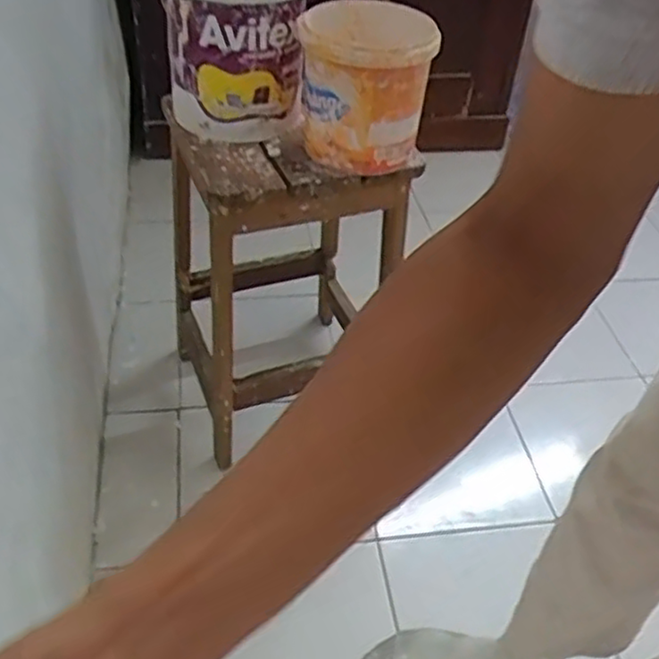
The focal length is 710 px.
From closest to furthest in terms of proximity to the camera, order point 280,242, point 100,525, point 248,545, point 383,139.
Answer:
point 248,545 < point 383,139 < point 100,525 < point 280,242

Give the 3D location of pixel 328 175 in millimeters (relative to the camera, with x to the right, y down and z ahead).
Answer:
(-2, -189, 877)

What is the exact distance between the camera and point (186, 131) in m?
0.923

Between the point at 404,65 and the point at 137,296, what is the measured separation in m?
0.791

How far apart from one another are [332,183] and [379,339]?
595mm

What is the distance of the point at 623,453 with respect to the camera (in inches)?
24.67

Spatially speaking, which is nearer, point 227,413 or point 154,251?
point 227,413

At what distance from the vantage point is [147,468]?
44.52 inches

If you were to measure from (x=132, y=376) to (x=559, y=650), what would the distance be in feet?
2.682

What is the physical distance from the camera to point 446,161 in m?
2.026

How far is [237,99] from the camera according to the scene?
880mm

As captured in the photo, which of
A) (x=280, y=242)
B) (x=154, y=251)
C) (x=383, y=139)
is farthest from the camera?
(x=154, y=251)

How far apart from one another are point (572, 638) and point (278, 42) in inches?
30.27

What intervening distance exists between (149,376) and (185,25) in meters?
0.631

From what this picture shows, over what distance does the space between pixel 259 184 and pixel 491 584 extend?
69.5 centimetres

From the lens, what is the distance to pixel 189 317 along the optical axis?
4.089 feet

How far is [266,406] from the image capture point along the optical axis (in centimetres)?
109.2

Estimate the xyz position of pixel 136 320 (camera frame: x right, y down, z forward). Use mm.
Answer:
(-371, -18, 1363)

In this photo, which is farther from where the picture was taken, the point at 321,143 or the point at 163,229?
the point at 163,229

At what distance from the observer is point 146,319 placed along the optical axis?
1.373 metres

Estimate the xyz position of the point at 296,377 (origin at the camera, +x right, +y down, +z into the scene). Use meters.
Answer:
(-0.050, 0.073, 1.078)

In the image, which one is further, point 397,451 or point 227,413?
point 227,413

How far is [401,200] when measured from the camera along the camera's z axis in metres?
0.955
